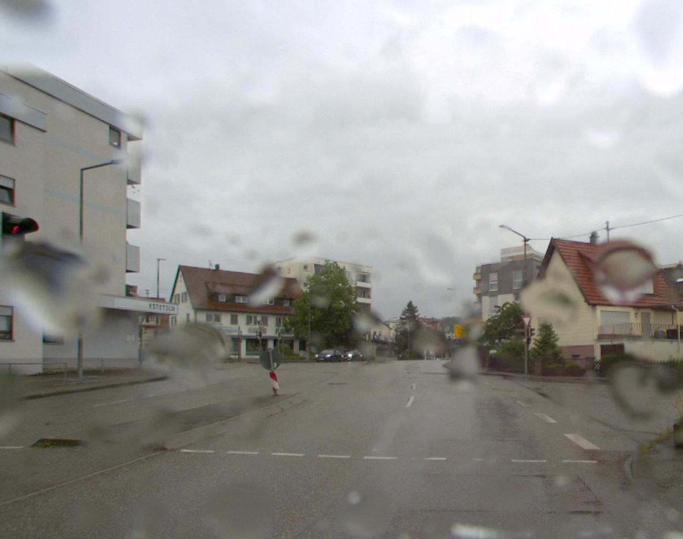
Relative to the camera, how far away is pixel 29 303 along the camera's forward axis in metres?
29.3

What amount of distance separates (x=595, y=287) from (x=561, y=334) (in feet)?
13.3

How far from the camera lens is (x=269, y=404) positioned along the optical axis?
1329cm

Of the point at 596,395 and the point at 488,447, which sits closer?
the point at 488,447

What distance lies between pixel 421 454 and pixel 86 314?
99.3 ft

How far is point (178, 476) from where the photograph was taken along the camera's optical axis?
6.76 metres

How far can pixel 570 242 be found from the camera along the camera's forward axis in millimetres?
34322

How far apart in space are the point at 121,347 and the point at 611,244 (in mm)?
32470

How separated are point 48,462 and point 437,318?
56.0 m

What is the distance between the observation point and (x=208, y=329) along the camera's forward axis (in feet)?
254

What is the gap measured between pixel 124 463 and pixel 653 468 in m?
6.83

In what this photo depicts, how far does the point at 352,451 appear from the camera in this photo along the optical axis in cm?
793

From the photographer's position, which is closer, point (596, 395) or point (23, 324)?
point (596, 395)

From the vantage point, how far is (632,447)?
276 inches

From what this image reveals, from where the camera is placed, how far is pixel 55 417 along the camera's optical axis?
43.5ft

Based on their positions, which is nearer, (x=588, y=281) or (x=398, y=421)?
(x=398, y=421)

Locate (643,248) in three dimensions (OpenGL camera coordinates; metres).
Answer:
(22.35, 1.97, -35.81)

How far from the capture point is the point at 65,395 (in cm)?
1929

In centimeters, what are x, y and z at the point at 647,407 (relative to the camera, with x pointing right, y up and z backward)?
(789, -344, -1193)

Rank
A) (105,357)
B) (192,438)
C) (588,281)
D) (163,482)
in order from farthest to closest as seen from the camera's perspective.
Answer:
(105,357) > (588,281) > (192,438) > (163,482)

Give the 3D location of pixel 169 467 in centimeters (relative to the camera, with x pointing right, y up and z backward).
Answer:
(-212, -253, -725)

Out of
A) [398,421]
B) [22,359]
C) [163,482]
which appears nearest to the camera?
[163,482]

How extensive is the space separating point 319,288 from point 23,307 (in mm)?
48928
